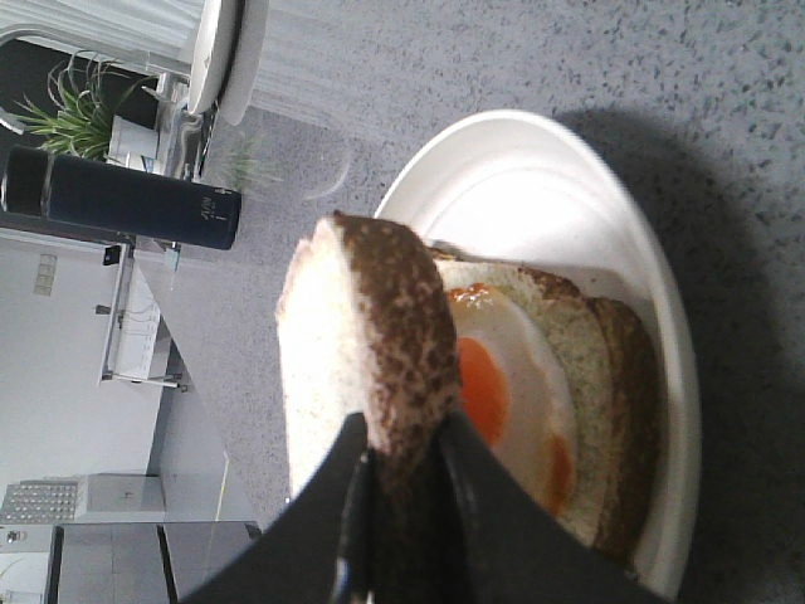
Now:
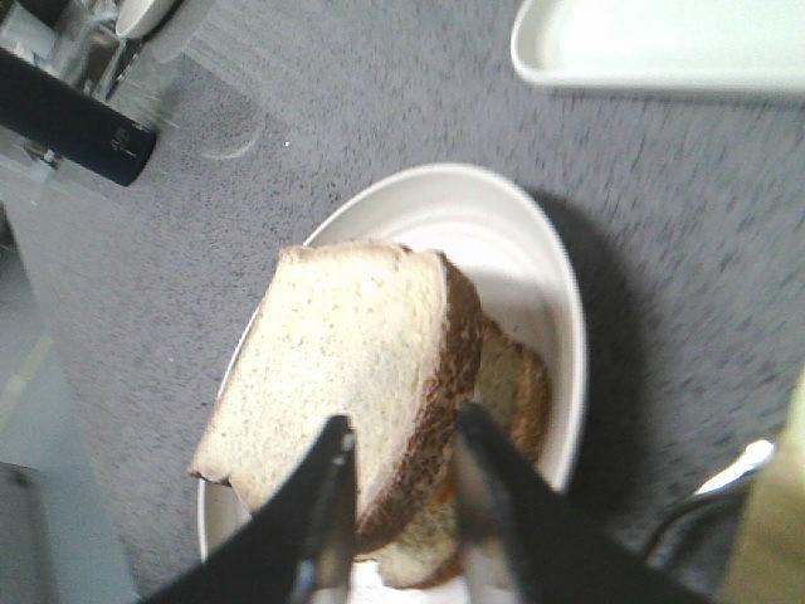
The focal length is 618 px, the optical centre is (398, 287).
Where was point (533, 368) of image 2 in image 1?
[618, 324]
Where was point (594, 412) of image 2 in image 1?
[716, 358]
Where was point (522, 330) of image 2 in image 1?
[602, 280]
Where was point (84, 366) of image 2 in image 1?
[233, 428]
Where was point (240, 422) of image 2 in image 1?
hidden
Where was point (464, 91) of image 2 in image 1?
[478, 31]
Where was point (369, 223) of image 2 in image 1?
[414, 212]
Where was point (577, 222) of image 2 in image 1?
[635, 128]
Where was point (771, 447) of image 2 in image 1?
out of view
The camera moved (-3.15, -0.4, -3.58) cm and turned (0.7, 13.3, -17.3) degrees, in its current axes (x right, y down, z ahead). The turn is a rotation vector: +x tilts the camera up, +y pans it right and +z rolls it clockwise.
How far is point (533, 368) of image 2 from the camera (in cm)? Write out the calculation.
In image 1: (618, 324)
Lens distortion: small
Corrected for the turn = (618, 324) rotated by (-0.7, -13.3, 17.3) degrees = (448, 369)
Disparity in x = 448 - 533 = -85 px
Pixels from centre = 448 - 398 = 50 px
Depth = (focal length * move right - pixels from centre * move ahead) / disparity = (618 * (-3.15) - 50 * (-3.58)) / (-85) = (-1946.7 - (-179)) / (-85) = -1767.7 / (-85) = 20.8 cm
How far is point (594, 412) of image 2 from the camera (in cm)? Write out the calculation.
In image 1: (716, 358)
Lens distortion: small
Corrected for the turn = (716, 358) rotated by (-0.7, -13.3, 17.3) degrees = (521, 424)
Disparity in x = 521 - 594 = -73 px
Pixels from centre = 521 - 398 = 123 px
Depth = (focal length * move right - pixels from centre * move ahead) / disparity = (618 * (-3.15) - 123 * (-3.58)) / (-73) = (-1946.7 - (-440.34)) / (-73) = -1506.36 / (-73) = 20.6 cm
